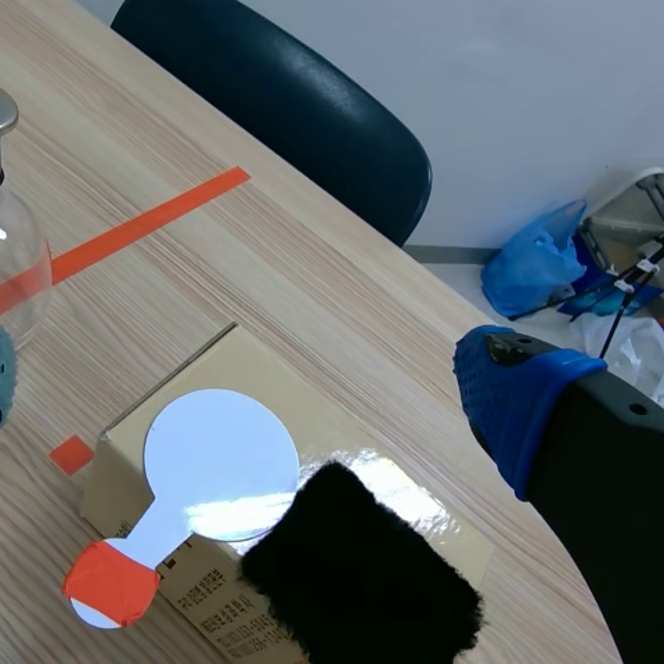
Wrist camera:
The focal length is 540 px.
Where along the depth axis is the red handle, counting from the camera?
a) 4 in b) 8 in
b
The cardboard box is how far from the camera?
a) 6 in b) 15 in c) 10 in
c
